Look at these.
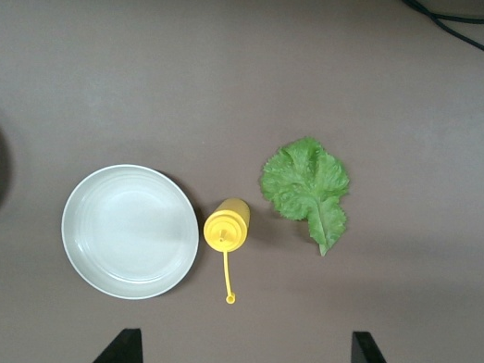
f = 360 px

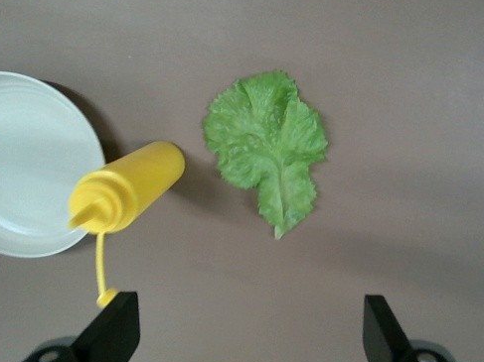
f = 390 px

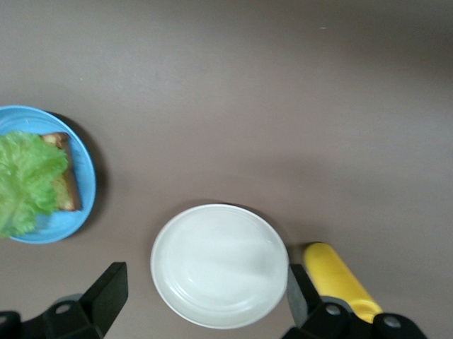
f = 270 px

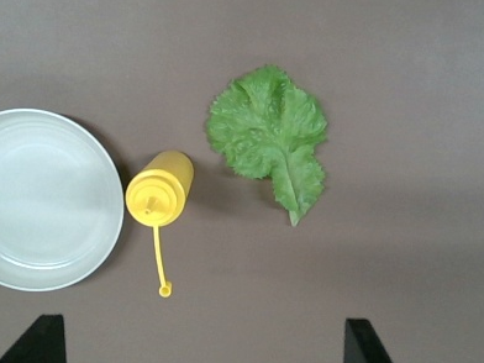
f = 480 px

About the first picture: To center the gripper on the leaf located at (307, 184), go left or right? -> Right.
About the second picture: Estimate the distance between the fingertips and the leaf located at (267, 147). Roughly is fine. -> Estimated at 229 millimeters.
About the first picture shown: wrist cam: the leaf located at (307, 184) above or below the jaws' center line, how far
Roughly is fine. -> Moving 53 millimeters up aligns it.
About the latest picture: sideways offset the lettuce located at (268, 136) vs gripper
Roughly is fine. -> It comes to 44 millimeters right.
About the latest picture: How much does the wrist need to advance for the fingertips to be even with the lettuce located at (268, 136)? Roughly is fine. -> Estimated 344 millimeters.
